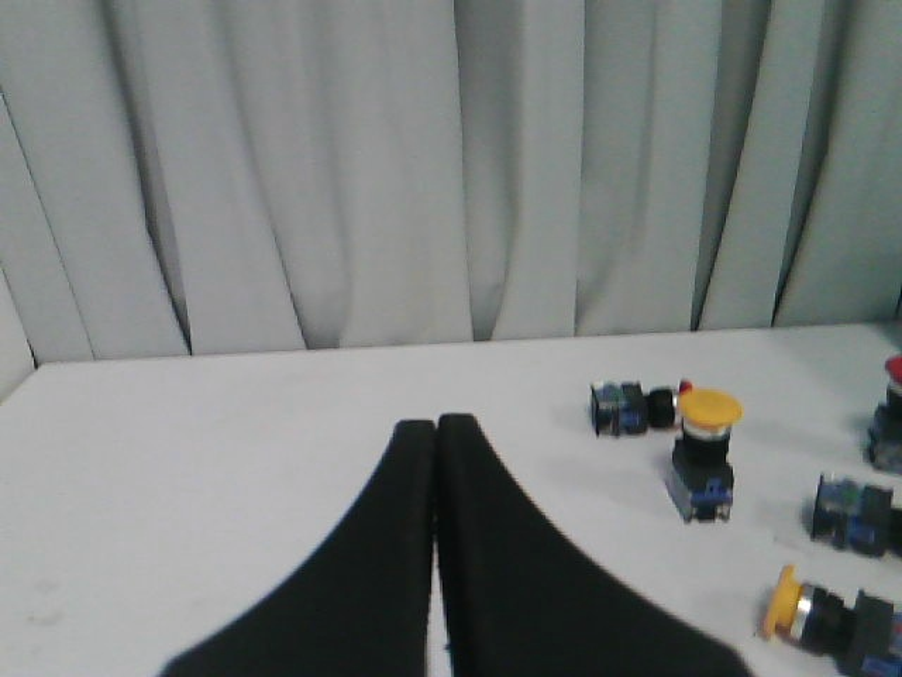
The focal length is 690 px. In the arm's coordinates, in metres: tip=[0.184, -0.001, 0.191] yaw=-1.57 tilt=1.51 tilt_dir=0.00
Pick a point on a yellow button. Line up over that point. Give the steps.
Yellow button: pixel (712, 409)
Going straight down, the gripper lands at: (449, 507)
Offset right in the picture ≈ 0.163 m
Offset up in the picture ≈ 0.257 m
Picture right, in the arm's axes = (cos(yaw), sin(yaw)) = (cos(-1.57), sin(-1.57)) = (0.001, -1.000)
Picture up, in the arm's axes = (-sin(yaw), cos(yaw)) = (1.000, 0.001)
Move = offset right · picture right + offset up · picture up = 0.163 · (0.001, -1.000) + 0.257 · (1.000, 0.001) = (0.257, -0.163) m
Goal = tip + move = (0.184, -0.001) + (0.257, -0.163) = (0.441, -0.164) m
Distance to move = √(0.257² + (-0.163)²) = 0.304 m
Lined up before the move (within 0.02 m)? 0.304 ≥ 0.02, so no
